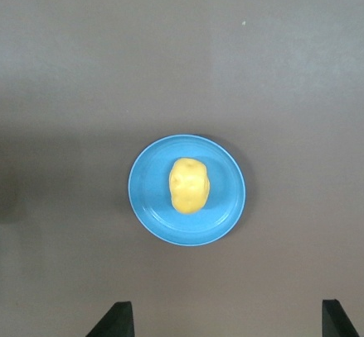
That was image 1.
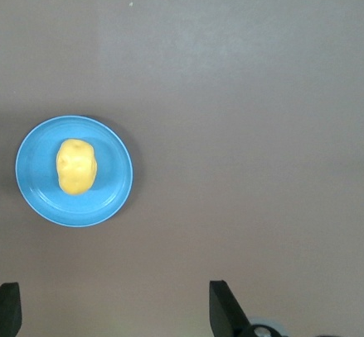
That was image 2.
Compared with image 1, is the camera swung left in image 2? no
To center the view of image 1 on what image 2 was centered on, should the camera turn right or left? right
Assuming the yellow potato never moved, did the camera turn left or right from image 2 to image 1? left
